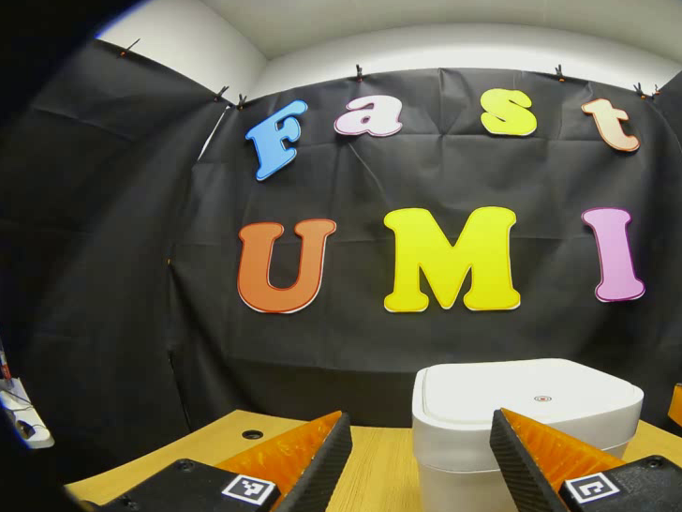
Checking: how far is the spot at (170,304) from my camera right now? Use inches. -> Approximately 33.0 in
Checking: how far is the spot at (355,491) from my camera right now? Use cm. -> Approximately 35.6 cm
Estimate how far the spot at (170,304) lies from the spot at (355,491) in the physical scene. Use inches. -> Approximately 30.9 in
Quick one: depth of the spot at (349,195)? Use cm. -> Approximately 83.3 cm
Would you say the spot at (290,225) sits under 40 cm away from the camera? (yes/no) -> No
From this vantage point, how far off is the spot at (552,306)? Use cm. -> Approximately 57.4 cm
